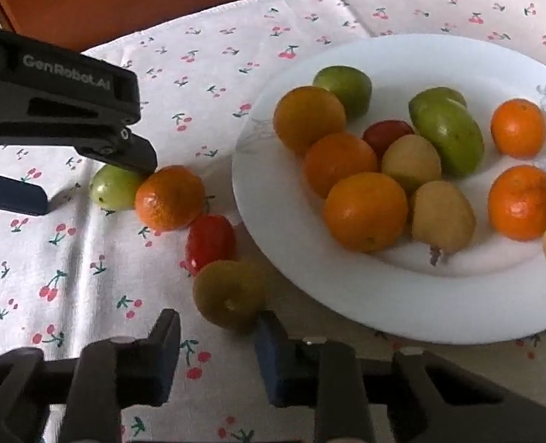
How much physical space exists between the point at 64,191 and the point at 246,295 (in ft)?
0.52

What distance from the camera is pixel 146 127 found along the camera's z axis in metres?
0.27

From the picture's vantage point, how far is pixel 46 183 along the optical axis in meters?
0.26

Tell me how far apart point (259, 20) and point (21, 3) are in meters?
0.22

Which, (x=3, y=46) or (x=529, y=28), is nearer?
(x=3, y=46)

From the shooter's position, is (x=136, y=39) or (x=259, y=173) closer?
(x=259, y=173)

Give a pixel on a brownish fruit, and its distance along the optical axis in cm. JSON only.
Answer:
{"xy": [229, 294], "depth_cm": 15.3}

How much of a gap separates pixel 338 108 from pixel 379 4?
0.18 meters

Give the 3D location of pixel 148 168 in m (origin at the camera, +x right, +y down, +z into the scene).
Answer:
(-0.060, -0.026, 0.207)

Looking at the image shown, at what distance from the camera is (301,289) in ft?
0.54

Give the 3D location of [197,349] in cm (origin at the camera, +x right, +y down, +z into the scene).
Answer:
(-2.9, 5.1, 17.2)

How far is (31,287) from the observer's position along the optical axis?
0.21 metres

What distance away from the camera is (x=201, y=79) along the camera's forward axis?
29.5 centimetres

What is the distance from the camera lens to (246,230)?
0.20 metres

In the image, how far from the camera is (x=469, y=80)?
0.24 m

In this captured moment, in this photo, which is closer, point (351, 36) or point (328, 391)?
point (328, 391)

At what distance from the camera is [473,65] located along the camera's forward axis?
0.791ft

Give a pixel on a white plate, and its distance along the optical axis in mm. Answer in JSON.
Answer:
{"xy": [399, 311], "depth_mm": 153}

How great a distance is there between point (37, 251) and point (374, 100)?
0.681ft
